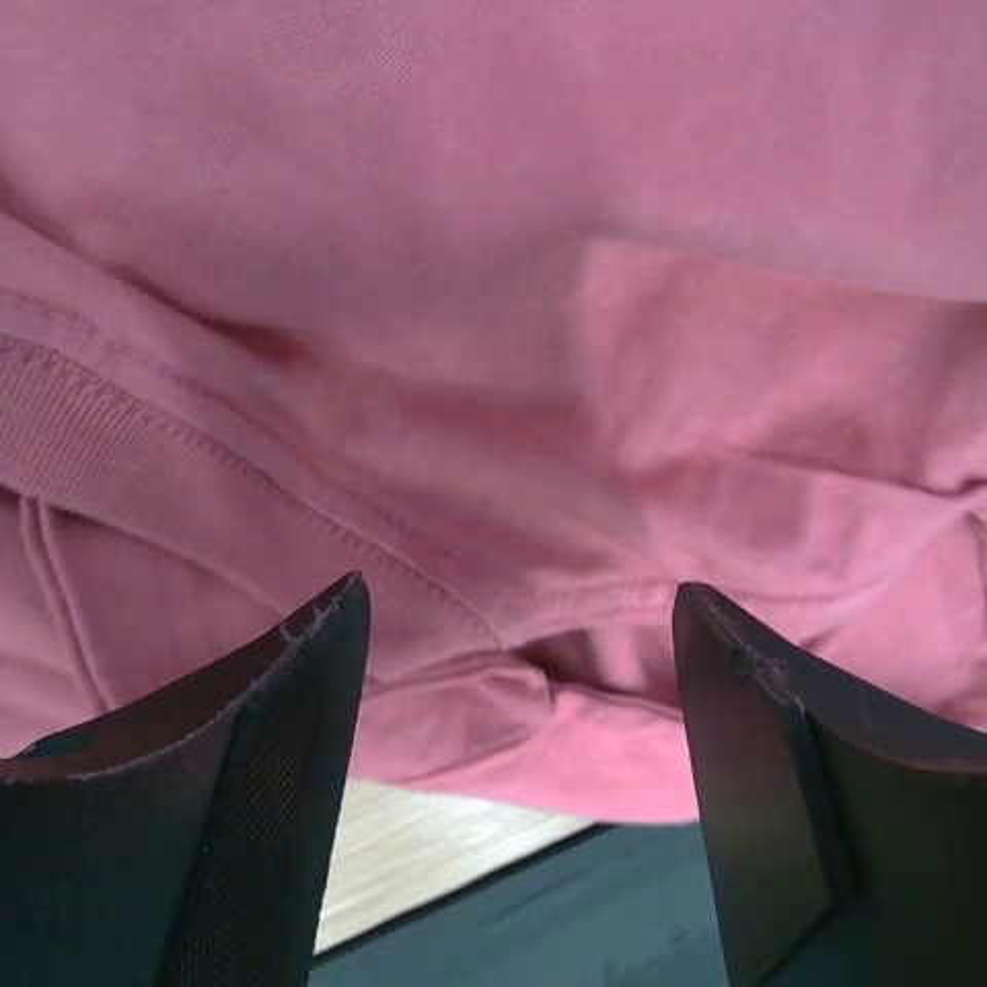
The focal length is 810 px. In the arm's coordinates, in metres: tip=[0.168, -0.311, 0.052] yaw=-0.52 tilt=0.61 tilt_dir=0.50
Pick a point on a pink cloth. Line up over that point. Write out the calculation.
Pink cloth: pixel (535, 313)
Where the gripper would land: (491, 550)
Gap right in the image ~ 0.011 m
Gap up in the image ~ 0.048 m
Image right, in the arm's axes = (cos(yaw), sin(yaw)) = (cos(-0.52), sin(-0.52)) = (0.868, -0.497)
Image up, in the arm's axes = (-sin(yaw), cos(yaw)) = (0.497, 0.868)
Move = gap right * image right + gap up * image up = 0.011 * (0.868, -0.497) + 0.048 * (0.497, 0.868) = (0.033, 0.036) m
Target = tip + move = (0.168, -0.311) + (0.033, 0.036) = (0.201, -0.275) m
Length of the move = sqrt(0.033**2 + 0.036**2) = 0.049 m
Lined up to begin with (within 0.02 m)? 0.049 >= 0.02, so no
